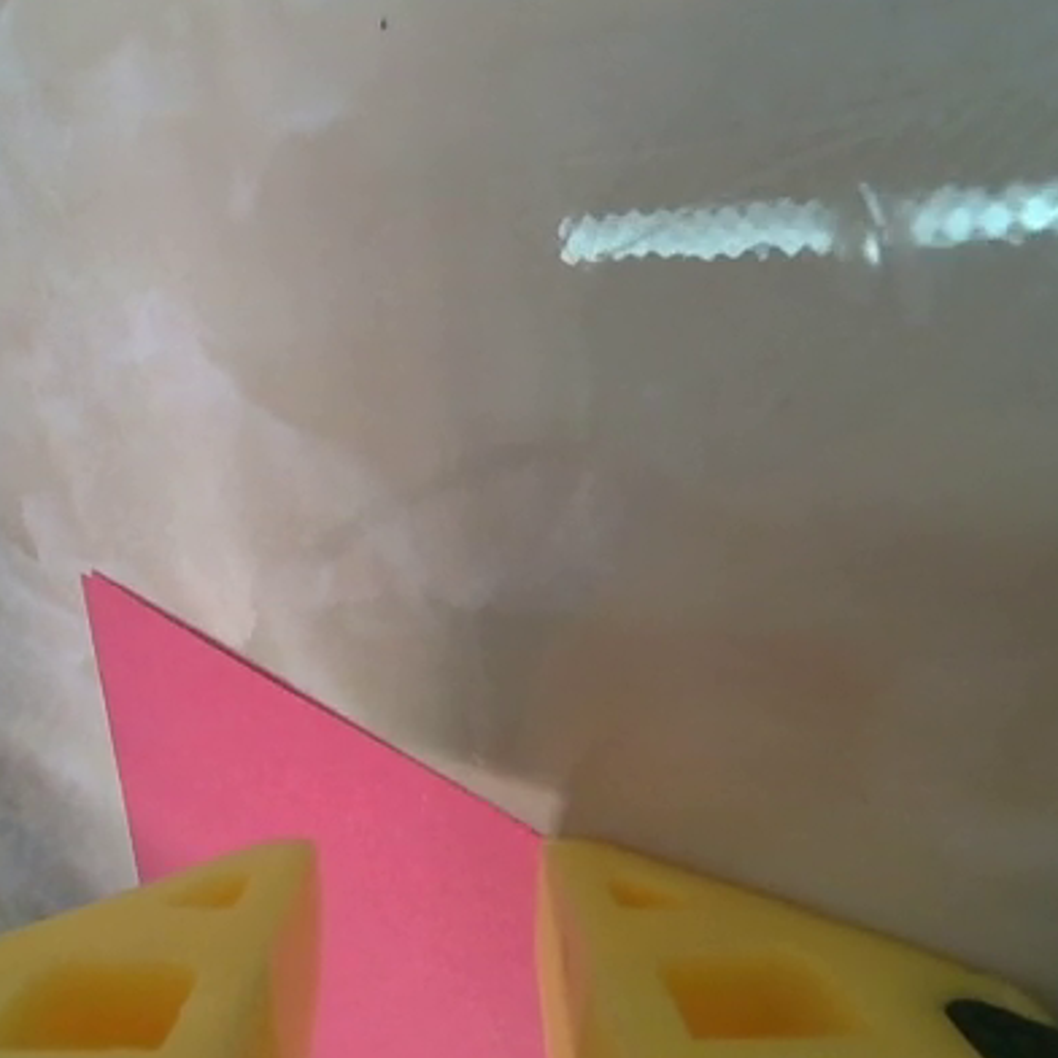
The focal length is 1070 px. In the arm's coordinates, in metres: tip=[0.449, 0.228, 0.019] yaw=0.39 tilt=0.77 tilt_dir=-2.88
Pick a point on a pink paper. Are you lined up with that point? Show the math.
Pink paper: pixel (236, 762)
Going straight down, the gripper lands at: (491, 846)
Offset right in the image ≈ -0.040 m
Offset up in the image ≈ -0.010 m, after correcting for the viewing angle (in raw pixels, the point is above the landing spot)
Image right, in the arm's axes = (cos(yaw), sin(yaw)) = (cos(0.39), sin(0.39)) = (0.925, 0.380)
Image up, in the arm's axes = (-sin(yaw), cos(yaw)) = (-0.380, 0.925)
Move = offset right * image right + offset up * image up = -0.040 * (0.925, 0.380) + (-0.010) * (-0.380, 0.925) = (-0.033, -0.024) m
New position = tip + move = (0.449, 0.228) + (-0.033, -0.024) = (0.416, 0.204) m
Length of the move = sqrt((-0.033)^2 + (-0.024)^2) = 0.041 m
Lined up (within 0.02 m)? 0.041 >= 0.02, so no
